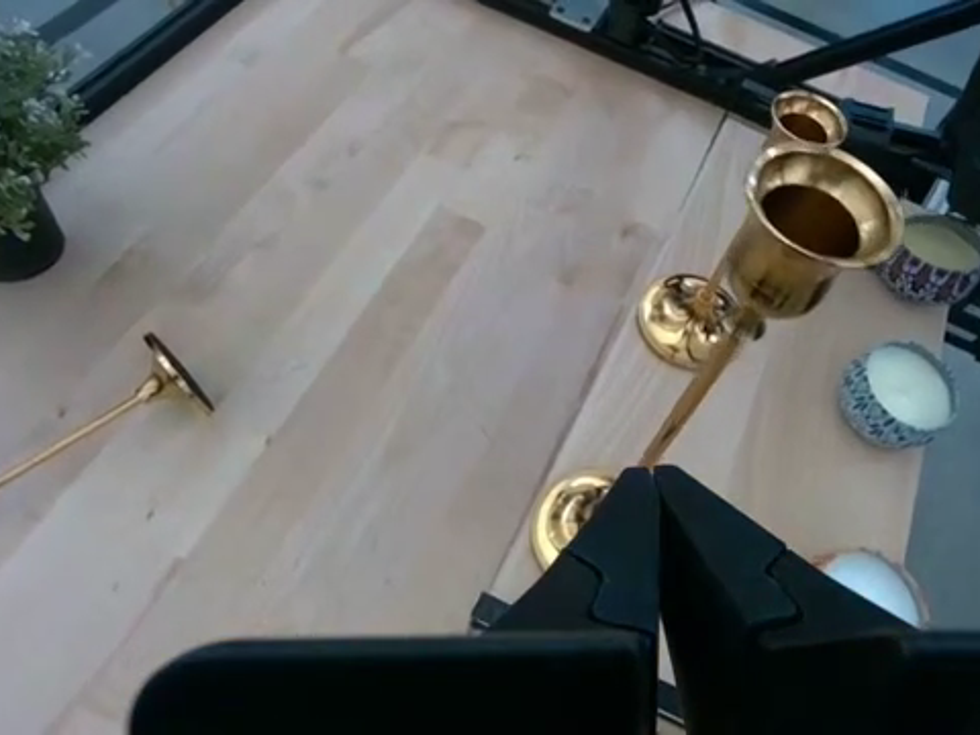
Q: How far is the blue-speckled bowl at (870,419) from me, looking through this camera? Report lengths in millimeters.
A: 373 millimeters
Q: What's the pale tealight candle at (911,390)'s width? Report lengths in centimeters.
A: 5.8 centimeters
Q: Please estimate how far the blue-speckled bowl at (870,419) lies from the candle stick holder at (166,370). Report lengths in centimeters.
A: 44.2 centimeters
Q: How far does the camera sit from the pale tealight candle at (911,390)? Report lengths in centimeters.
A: 38.8 centimeters
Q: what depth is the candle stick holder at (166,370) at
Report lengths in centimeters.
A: 43.1 centimeters
